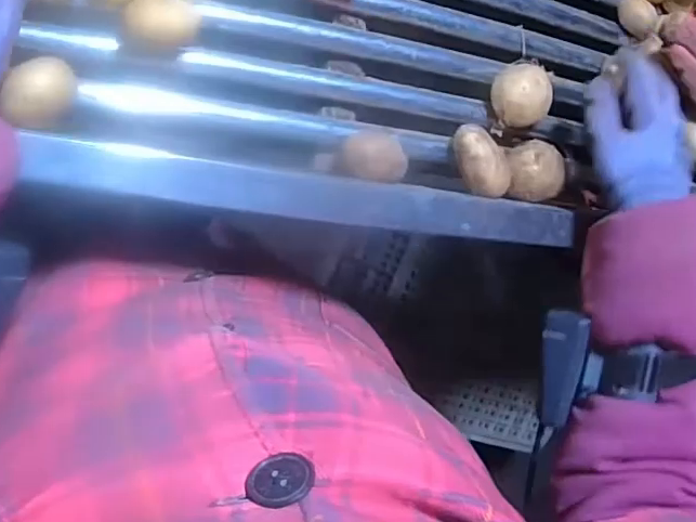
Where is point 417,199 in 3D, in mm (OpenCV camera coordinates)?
(42, -36, 402)

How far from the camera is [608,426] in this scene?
0.363 metres

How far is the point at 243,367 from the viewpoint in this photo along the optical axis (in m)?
0.233

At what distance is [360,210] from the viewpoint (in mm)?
390

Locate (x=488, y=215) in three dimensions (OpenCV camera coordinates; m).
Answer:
(0.090, -0.026, 0.420)

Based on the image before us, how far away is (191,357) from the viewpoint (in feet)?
0.805

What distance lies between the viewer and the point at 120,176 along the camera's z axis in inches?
13.39

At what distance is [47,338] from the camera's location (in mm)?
339

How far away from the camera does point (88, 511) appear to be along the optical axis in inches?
7.26

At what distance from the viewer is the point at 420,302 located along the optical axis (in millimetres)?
1118

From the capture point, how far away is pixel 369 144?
0.407 m
